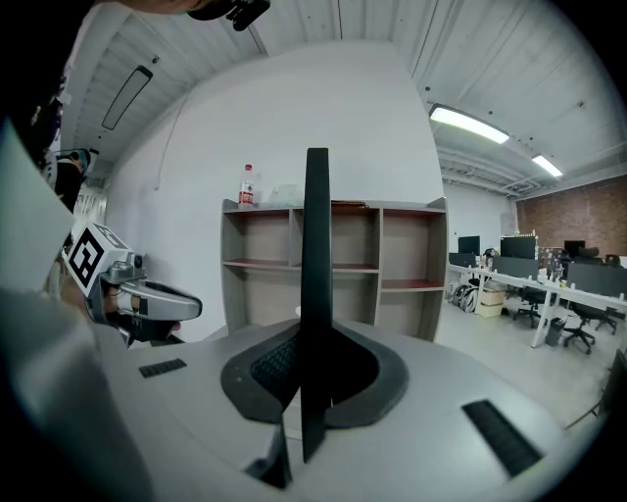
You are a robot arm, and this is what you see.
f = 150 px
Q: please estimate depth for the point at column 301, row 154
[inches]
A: 25.3 inches
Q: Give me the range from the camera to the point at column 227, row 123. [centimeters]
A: 72.1 centimeters
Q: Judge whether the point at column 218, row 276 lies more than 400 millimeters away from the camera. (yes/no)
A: Yes
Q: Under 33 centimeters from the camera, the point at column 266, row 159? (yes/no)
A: No
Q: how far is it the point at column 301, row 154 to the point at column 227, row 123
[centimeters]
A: 64.1 centimeters
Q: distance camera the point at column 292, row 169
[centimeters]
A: 65.0 centimeters
